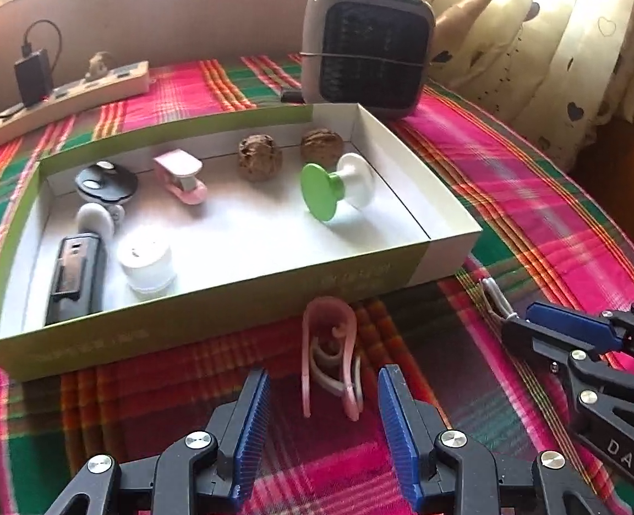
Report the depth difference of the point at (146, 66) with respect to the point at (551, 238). around 4 inches
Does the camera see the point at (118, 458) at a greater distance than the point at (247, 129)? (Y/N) N
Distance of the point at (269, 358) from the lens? around 5 inches
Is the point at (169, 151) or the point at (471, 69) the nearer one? the point at (169, 151)
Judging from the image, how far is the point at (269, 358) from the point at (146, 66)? around 15 inches
